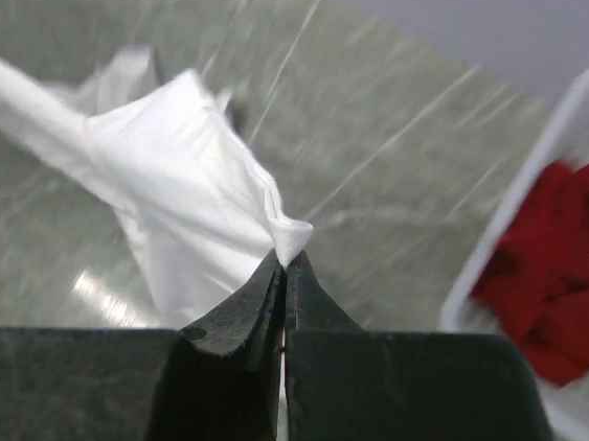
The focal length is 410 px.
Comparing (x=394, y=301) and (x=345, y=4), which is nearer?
(x=394, y=301)

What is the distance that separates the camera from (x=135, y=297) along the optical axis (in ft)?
1.660

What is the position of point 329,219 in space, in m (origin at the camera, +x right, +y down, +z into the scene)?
(0.042, -0.001, 0.504)

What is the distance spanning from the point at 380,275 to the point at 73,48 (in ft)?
1.769

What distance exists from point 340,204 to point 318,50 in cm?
21.9

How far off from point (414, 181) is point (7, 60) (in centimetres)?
60.8

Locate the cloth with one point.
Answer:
(183, 167)

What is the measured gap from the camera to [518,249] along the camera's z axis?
0.396 metres

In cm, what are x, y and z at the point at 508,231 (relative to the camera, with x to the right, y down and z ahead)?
(20.6, 1.1, 38.9)

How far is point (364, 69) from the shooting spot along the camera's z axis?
541 mm

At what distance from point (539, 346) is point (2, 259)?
644 mm

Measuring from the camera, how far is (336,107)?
53.4 centimetres

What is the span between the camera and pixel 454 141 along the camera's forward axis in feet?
1.670

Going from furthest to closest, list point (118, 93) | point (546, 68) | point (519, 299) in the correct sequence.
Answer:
point (118, 93), point (546, 68), point (519, 299)

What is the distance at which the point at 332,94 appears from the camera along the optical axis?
21.18 inches

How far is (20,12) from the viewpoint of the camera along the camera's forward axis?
616 mm

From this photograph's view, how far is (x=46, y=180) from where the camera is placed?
551mm

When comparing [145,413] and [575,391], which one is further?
[575,391]
